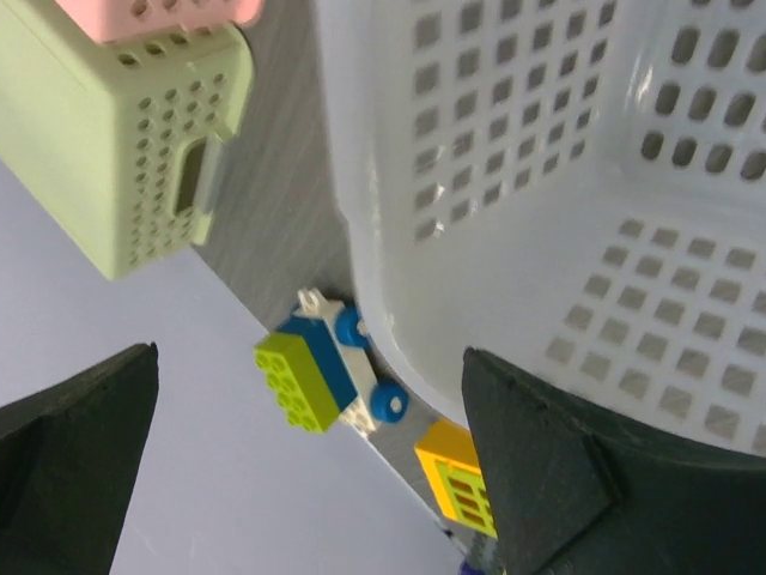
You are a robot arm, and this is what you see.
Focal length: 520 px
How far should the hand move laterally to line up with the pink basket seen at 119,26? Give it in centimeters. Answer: 8.3 to the left
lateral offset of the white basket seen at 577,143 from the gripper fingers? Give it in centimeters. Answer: 9.5 to the right
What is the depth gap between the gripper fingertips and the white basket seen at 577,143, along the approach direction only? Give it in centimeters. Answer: 7.6
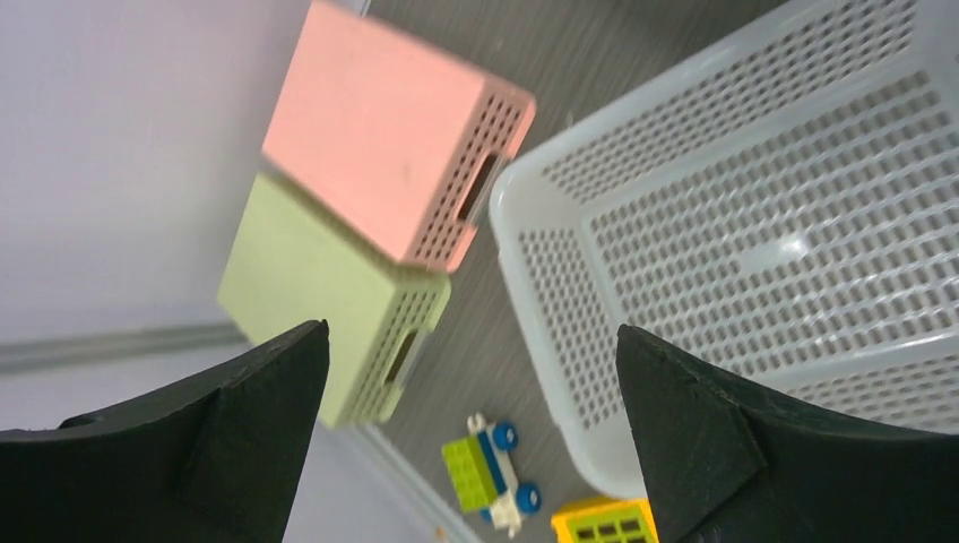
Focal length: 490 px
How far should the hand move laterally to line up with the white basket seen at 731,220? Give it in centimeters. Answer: 20.9 to the right
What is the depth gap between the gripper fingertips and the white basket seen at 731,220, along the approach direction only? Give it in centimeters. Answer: 20.8
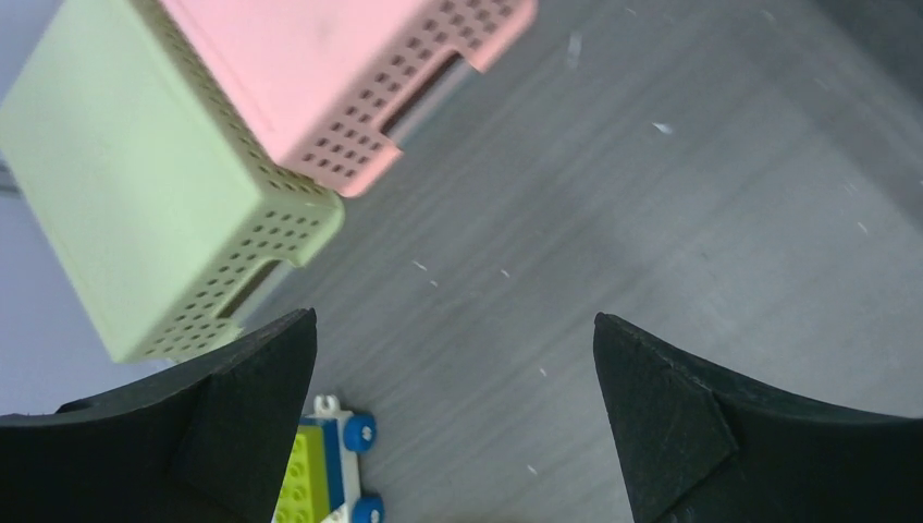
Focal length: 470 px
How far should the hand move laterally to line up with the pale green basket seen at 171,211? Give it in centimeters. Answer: 20.7 to the left
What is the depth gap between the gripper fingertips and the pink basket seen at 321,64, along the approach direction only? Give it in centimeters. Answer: 20.0
